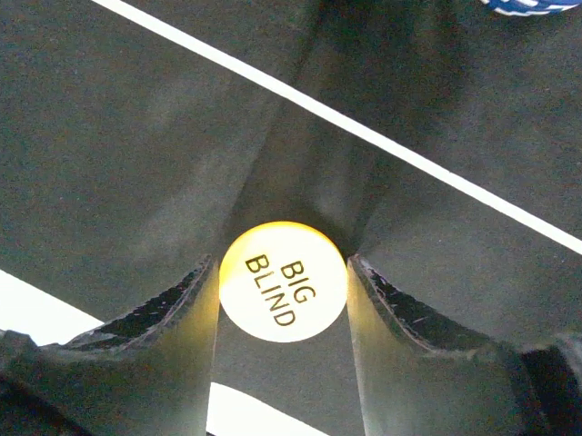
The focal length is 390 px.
Prompt: From this vantage point, how far off is the surface at (346, 290)? Roughly is fine.
Response: 6 inches

Prompt: What is the direct line distance between the surface at (426, 147) and the surface at (233, 169)? Roughly is fine.
Response: 3 inches

Prompt: Report the depth value at the surface at (192, 377). Roughly is fine.
Response: 4 inches

Prompt: the depth at the surface at (486, 75)? Roughly is fine.
Response: 5 inches

Prompt: how far away is the surface at (253, 76) from the camera in this shot
Roughly is fine.
Response: 5 inches

Prompt: From the camera, how far is the surface at (426, 147)? Roughly is fine.
Response: 5 inches

Prompt: From the surface at (346, 290), how far is the surface at (70, 231)? Roughly is fine.
Response: 5 inches

Prompt: From the camera, how far is the surface at (233, 169)? Roughly is fine.
Response: 6 inches

